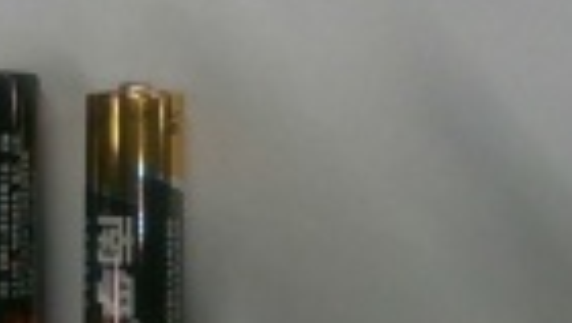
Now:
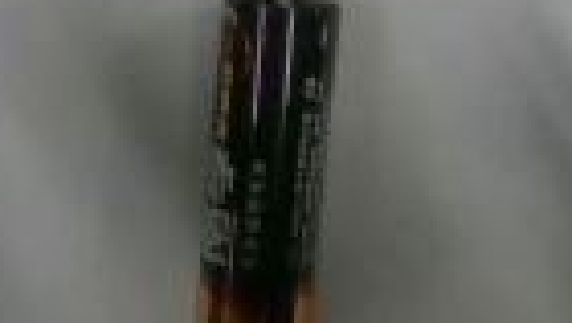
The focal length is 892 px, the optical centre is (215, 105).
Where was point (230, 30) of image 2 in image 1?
out of view
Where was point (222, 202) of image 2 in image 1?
out of view
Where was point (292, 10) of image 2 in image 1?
out of view
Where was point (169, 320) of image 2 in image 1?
out of view
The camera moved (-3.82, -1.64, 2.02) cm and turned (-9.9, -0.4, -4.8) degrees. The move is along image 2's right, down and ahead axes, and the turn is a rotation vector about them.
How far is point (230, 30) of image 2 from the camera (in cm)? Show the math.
In image 1: out of view, so can't triangulate
Estimated depth: about 10.3 cm
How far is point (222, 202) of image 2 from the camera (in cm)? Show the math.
In image 1: out of view, so can't triangulate
Estimated depth: about 10.5 cm
